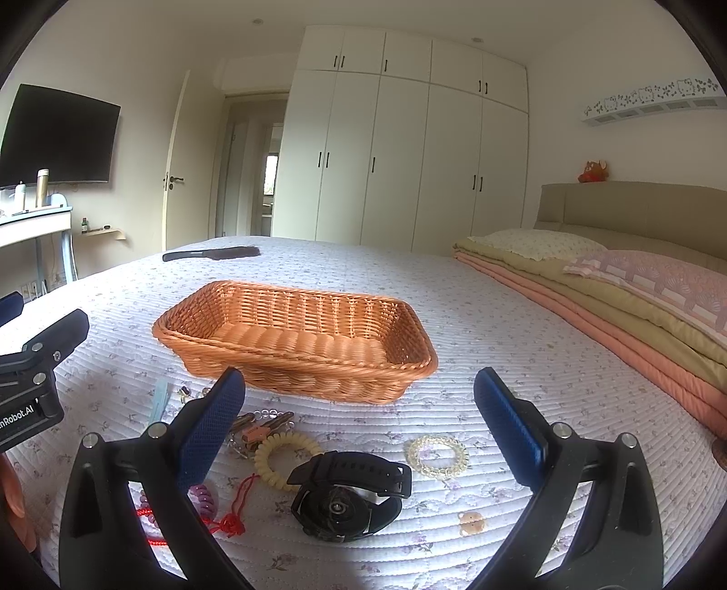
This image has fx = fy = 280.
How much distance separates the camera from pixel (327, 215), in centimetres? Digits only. 209.6
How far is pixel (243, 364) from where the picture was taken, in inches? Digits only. 9.0
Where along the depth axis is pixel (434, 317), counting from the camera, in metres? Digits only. 0.539
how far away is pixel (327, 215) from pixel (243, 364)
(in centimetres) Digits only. 199.1
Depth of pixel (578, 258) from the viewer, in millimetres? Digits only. 633
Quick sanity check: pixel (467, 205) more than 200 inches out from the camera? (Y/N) N
